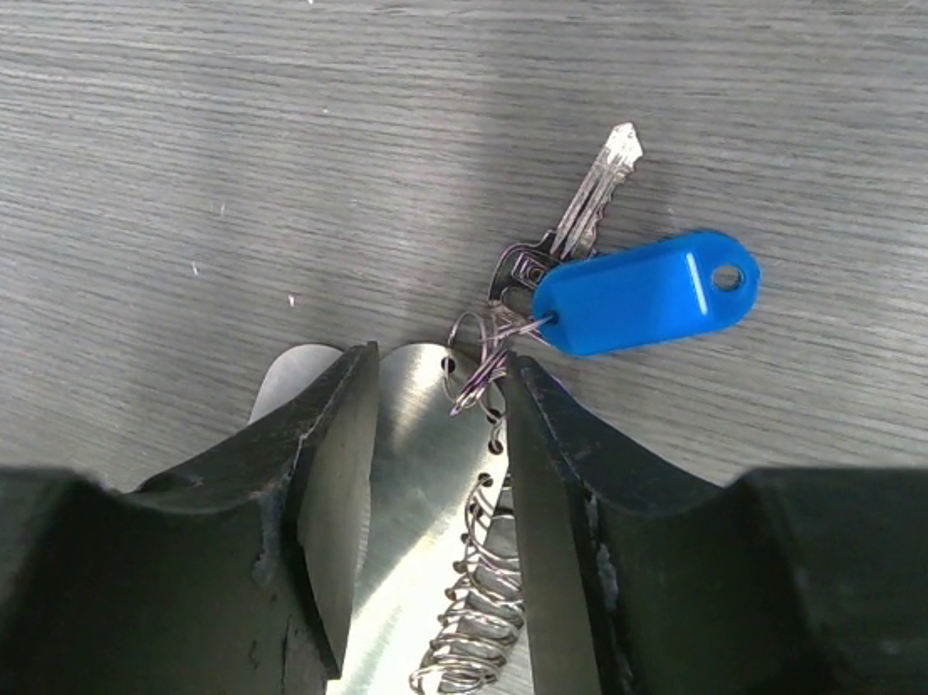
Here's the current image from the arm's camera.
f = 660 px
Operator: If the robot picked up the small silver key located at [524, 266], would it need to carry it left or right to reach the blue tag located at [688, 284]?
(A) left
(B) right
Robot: B
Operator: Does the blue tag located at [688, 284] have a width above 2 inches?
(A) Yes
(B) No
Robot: B
